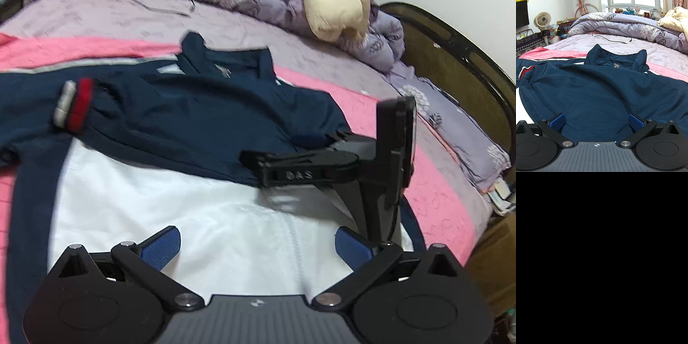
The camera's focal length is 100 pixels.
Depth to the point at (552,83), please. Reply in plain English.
7.6 in from the camera.
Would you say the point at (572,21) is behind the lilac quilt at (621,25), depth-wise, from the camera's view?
yes
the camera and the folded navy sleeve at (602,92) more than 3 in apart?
yes
